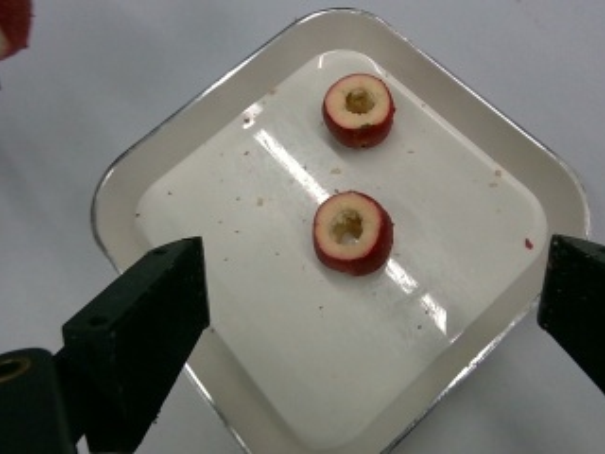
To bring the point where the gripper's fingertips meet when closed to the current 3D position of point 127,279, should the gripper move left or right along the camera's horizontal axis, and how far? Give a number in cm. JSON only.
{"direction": "left", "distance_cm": 5.0}

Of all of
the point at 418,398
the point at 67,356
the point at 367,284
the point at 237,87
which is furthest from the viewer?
the point at 237,87

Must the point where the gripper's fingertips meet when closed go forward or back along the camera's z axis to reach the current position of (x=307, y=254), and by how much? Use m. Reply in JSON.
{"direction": "forward", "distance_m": 0.054}

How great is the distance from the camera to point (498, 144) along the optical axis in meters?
0.159

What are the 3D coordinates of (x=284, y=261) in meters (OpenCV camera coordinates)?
(-0.007, 0.014, 0.166)

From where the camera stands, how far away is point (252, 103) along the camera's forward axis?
193 millimetres

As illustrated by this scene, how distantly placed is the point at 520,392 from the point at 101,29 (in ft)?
0.863

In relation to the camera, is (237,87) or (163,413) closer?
(163,413)

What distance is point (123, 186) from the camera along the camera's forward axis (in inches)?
7.04

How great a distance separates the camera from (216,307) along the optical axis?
165 mm

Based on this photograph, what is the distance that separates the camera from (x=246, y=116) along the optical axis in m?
0.192

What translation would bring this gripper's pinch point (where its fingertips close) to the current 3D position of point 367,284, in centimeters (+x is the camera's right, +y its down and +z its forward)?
(0.7, 1.6, 4.6)

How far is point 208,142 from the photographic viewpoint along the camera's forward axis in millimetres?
190

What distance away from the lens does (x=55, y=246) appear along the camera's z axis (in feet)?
0.620

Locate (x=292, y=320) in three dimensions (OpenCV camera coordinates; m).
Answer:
(-0.004, 0.036, 0.158)

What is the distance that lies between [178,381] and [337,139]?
0.377ft

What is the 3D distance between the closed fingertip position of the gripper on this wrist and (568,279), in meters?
0.048

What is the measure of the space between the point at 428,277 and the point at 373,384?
0.045 meters

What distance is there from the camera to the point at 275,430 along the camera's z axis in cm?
14.6

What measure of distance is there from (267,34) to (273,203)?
3.68 inches

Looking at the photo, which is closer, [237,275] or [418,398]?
[418,398]

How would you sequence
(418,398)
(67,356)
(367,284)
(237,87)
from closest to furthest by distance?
(67,356)
(418,398)
(367,284)
(237,87)

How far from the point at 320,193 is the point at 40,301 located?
0.414ft

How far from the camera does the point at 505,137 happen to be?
0.155m

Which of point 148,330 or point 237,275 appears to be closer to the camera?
point 148,330

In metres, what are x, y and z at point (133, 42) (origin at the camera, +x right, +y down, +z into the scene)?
(-0.088, -0.096, 0.221)
